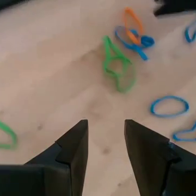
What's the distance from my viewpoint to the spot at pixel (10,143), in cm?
Its depth is about 21.5 cm.
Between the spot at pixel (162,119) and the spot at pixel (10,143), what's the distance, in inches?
Just about 9.1 in.
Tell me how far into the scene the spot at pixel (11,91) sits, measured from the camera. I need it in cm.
22.8 cm from the camera.
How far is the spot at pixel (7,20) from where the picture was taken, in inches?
About 9.6 in from the camera.
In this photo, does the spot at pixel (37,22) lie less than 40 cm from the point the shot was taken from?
Yep.
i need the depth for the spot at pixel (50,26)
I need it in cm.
26.2 cm from the camera.
